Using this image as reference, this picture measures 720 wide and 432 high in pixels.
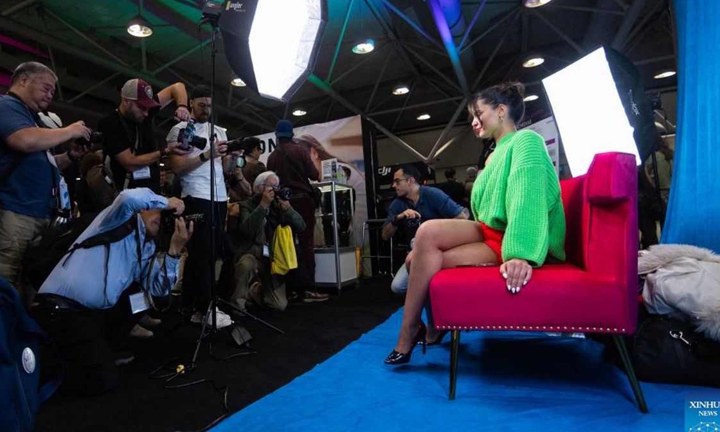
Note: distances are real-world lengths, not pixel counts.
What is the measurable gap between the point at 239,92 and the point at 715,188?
337 inches

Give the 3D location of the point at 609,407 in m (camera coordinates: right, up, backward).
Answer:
(0.79, -0.61, -1.23)

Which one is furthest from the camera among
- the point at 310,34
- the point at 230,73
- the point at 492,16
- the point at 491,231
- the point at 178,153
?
the point at 230,73

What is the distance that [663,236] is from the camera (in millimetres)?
2120

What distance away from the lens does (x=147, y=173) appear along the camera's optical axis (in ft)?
7.12

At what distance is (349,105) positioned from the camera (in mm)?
8620

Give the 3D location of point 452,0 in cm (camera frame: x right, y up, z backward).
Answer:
(116, 268, -482)

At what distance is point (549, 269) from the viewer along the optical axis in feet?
4.56

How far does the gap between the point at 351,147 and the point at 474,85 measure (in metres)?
3.62

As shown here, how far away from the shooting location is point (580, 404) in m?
1.26

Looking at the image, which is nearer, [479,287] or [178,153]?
[479,287]

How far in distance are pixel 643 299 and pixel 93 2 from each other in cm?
648

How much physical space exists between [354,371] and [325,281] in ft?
8.53

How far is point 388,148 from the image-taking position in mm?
12795

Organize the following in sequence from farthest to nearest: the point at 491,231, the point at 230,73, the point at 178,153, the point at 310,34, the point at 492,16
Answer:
the point at 230,73 → the point at 492,16 → the point at 310,34 → the point at 178,153 → the point at 491,231

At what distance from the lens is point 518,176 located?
1.43 m

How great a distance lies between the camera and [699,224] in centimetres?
185

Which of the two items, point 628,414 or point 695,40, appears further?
point 695,40

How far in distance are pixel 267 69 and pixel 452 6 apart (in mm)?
3185

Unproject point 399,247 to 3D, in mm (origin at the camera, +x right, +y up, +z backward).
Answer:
(375, -302, -3686)

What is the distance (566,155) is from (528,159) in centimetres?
182

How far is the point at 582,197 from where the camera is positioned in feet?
5.28

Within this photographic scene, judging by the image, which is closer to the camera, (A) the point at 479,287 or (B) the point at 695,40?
(A) the point at 479,287
